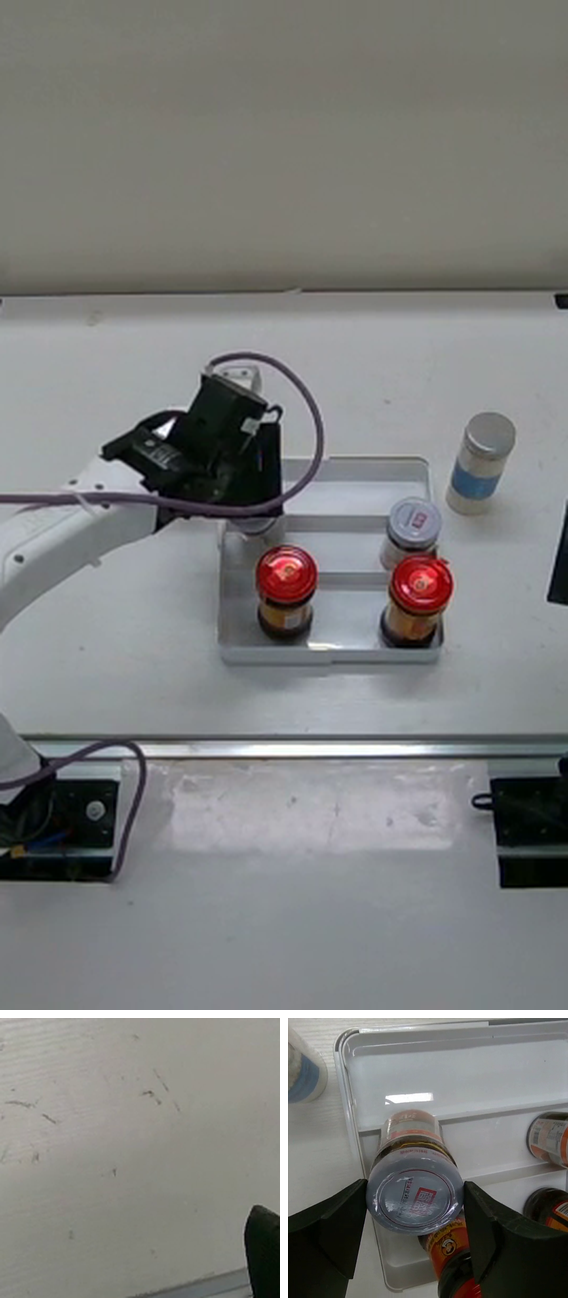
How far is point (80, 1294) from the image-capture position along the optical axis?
364 mm

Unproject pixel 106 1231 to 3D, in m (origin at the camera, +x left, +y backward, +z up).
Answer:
(0.022, -0.366, -0.048)

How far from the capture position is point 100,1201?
1.197 ft

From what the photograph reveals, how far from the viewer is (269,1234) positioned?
0.13 metres

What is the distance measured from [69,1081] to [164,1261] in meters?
0.13

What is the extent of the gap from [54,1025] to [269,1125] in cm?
15.7

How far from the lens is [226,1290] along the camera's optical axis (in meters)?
0.38

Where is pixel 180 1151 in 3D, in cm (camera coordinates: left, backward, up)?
(-2.6, -37.2, 0.4)

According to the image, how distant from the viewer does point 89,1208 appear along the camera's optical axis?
0.36 meters

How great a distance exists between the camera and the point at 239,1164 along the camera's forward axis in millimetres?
379

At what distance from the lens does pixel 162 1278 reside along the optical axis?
0.37 metres

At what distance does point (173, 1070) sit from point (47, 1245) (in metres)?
0.14

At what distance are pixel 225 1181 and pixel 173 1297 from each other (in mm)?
85

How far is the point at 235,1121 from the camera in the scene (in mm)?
378

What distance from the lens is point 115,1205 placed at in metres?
0.37

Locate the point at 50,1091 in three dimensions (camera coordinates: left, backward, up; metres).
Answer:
(0.058, -0.358, 0.043)

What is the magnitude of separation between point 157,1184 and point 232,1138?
5.8 cm
